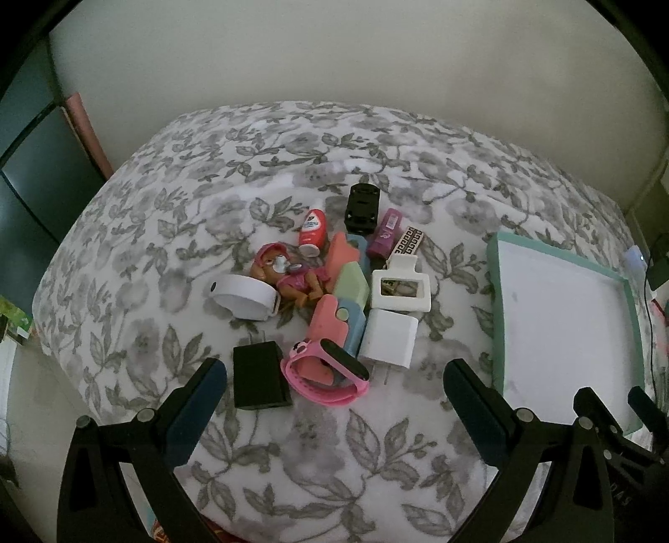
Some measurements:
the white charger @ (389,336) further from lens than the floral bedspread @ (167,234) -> No
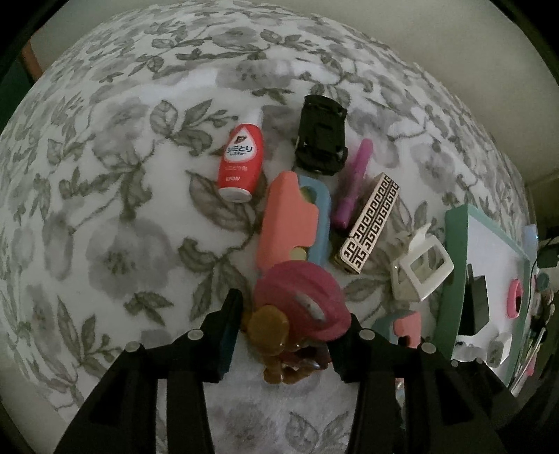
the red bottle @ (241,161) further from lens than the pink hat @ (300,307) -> Yes
